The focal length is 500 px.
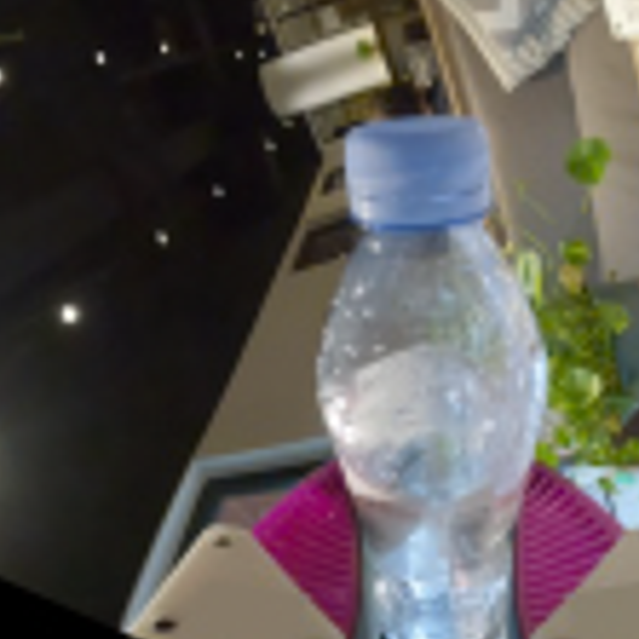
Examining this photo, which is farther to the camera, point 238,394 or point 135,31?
point 135,31

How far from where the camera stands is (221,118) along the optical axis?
5.097 metres

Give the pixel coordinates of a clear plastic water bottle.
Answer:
(428, 400)

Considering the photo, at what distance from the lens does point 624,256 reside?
46.56 inches

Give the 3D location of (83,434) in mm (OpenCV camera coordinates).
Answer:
(-1246, 607, 2330)

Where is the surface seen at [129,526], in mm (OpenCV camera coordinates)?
(-959, 990, 2130)

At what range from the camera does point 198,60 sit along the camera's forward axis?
14.457ft

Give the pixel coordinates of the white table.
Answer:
[624,492]

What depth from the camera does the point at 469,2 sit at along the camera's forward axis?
100.6 centimetres

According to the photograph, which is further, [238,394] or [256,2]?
[256,2]

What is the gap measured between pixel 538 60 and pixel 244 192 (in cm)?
460.4

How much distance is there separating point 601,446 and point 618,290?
6.21 inches

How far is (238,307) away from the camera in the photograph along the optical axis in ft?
12.706

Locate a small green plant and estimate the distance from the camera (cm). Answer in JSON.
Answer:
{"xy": [601, 342], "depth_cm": 40.0}

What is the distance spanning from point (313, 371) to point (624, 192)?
185.8 centimetres

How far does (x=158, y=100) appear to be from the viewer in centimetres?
389.5

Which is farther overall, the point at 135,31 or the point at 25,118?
the point at 135,31

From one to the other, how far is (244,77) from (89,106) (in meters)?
2.404

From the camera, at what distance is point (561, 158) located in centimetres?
125.1

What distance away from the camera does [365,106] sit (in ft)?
19.095
